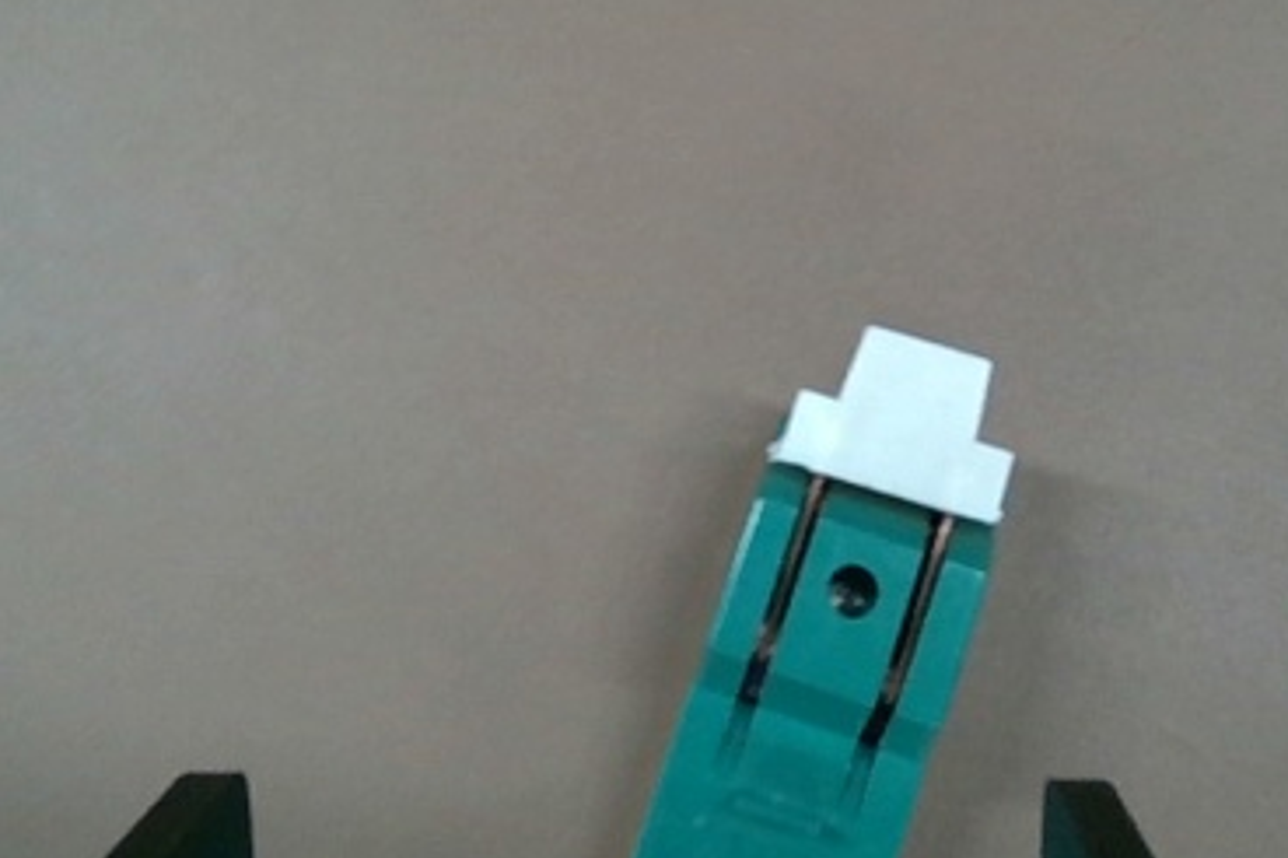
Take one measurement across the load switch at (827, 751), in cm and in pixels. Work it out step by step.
Physical size: about 4.2 cm
Edge pixels: (682, 703), (918, 782)
Size in the image = sqrt((918 - 682)^2 + (782 - 703)^2) = 249 px
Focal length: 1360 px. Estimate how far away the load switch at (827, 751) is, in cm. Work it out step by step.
Distance = focal length * physical size / size in the image = 1360 * 4.2 / 249 = 22.9 cm
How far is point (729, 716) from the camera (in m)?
0.23
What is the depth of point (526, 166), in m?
0.29
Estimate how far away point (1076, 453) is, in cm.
27.4
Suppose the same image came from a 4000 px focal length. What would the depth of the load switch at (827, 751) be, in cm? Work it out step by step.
Distance = focal length * physical size / size in the image = 4000 * 4.2 / 249 = 67.5 cm
